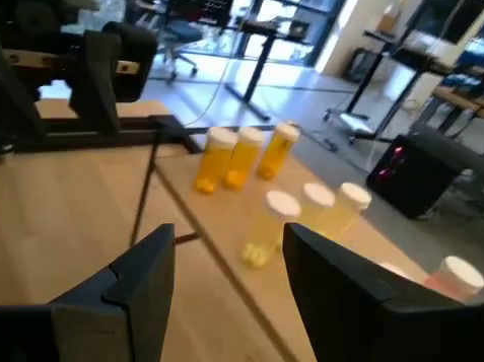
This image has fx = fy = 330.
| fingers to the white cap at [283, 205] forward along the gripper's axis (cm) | 11 |
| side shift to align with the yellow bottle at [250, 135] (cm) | right by 3 |
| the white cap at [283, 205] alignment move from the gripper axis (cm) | right by 4 and down by 4 |
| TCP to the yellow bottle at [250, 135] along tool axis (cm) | 20 |
